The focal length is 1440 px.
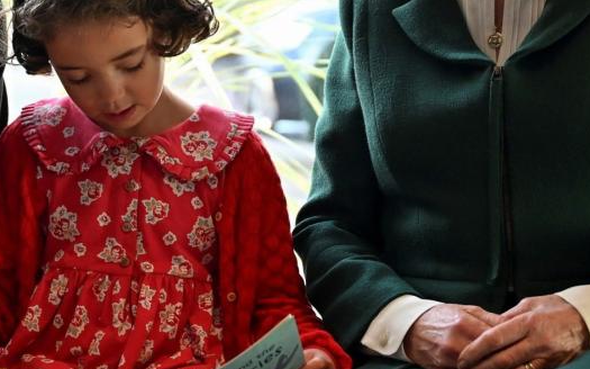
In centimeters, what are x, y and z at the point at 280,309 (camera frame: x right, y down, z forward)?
(-2, 18, 213)

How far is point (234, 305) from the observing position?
7.08 ft

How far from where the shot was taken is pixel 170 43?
2090 mm

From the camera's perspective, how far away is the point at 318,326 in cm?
213

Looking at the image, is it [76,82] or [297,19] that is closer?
[76,82]

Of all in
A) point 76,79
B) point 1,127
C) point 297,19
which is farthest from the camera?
point 297,19

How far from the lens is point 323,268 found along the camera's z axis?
223 centimetres

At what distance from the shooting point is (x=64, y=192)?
7.16 feet

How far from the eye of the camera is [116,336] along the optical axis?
2.10 metres

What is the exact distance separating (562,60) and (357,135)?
341 millimetres

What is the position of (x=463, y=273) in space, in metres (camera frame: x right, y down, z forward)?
(0.25, 0.13, 2.19)

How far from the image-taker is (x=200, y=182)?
218 cm

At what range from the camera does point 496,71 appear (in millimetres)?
2192

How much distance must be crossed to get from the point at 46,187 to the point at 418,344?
0.61m

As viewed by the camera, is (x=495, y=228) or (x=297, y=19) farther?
(x=297, y=19)

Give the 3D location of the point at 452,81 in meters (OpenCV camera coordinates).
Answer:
(0.24, -0.16, 2.21)

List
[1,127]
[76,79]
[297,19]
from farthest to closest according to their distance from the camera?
[297,19], [1,127], [76,79]

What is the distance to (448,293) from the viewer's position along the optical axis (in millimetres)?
2191

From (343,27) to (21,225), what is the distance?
62 centimetres

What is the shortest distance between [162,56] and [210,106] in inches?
6.9

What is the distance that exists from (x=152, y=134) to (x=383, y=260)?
0.42 metres

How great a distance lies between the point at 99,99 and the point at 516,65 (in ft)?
2.06

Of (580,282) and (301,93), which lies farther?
(301,93)
